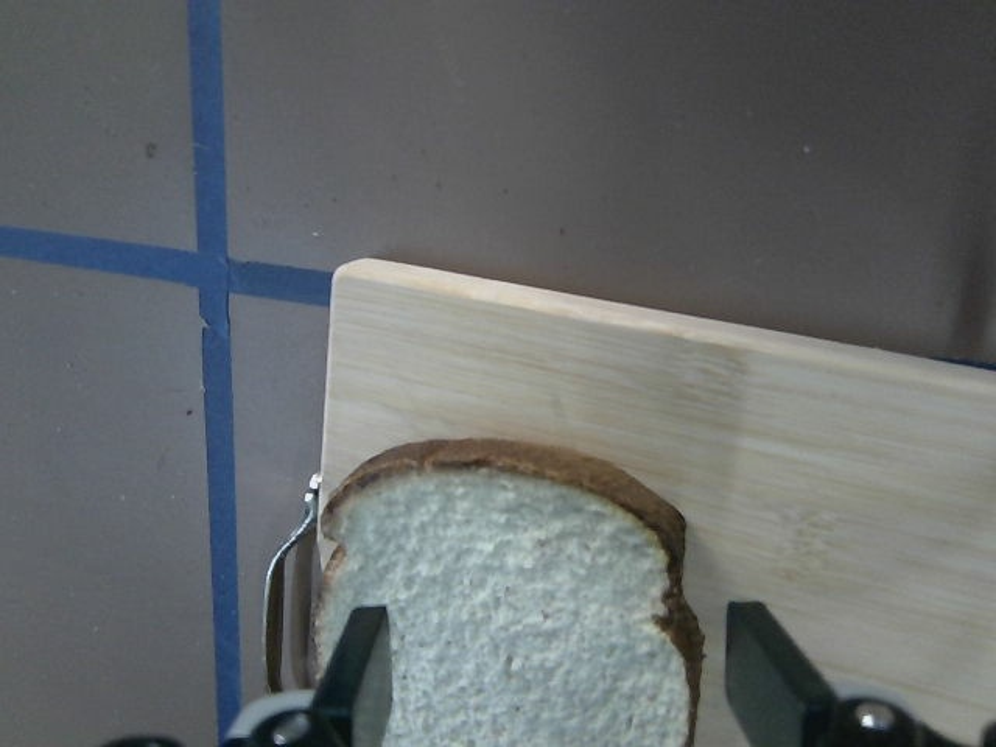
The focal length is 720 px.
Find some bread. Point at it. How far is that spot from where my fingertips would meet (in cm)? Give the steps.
Where the fingertips would meet: at (555, 639), depth: about 16.0 cm
Bread: at (520, 561), depth: about 17.2 cm
Forward = object depth - fingertip depth = 17.2 - 16.0 = 1.2 cm
Right of the fingertips: about -0.8 cm
Down from the fingertips: about -1.4 cm
Total distance = sqrt(forward^2 + right^2 + down^2) = sqrt(1.2^2 + (-0.8)^2 + (-1.4)^2) = 2.0 cm
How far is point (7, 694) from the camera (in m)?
0.289
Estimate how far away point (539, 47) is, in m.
0.165
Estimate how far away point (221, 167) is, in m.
0.196
